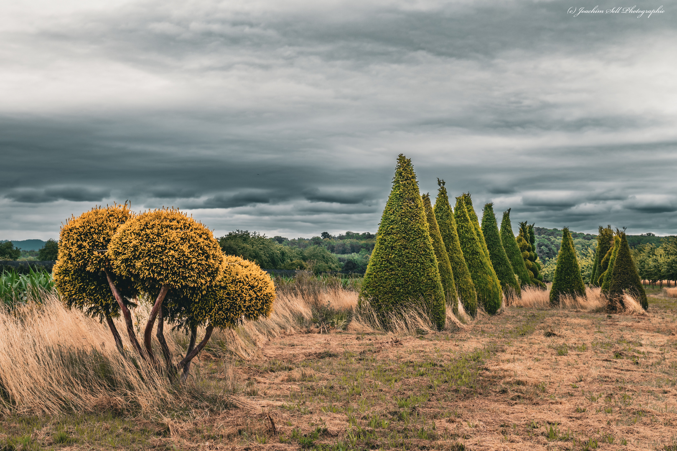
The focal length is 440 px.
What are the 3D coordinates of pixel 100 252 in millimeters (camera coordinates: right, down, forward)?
(-2982, 344, 5477)

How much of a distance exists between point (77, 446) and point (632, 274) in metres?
19.0

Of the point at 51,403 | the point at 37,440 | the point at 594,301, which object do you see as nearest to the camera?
the point at 37,440

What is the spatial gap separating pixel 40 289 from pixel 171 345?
161 inches

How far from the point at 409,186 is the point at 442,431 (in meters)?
8.02

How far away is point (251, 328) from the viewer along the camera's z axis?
10.2 metres

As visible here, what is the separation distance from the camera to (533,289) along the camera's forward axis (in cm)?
2245

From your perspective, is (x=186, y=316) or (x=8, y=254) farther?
(x=8, y=254)

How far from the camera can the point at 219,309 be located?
5.56 meters

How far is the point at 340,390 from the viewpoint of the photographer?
6.41 meters

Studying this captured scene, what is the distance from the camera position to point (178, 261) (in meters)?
5.05

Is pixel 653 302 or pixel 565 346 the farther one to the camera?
pixel 653 302

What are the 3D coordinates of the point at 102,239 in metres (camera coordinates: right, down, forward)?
(-3.02, 0.18, 5.59)

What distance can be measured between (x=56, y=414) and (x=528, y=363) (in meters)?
7.35

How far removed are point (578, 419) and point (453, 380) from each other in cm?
197

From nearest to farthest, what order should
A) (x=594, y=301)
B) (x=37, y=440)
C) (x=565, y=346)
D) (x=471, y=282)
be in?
1. (x=37, y=440)
2. (x=565, y=346)
3. (x=471, y=282)
4. (x=594, y=301)

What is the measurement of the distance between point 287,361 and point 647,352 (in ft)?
24.8

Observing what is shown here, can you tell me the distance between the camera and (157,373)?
215 inches

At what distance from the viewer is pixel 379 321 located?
11.5m

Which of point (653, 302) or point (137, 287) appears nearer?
point (137, 287)

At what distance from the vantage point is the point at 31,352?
560 centimetres

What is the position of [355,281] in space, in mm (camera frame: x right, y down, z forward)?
(762, 2513, 19656)

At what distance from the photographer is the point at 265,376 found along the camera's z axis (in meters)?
7.27
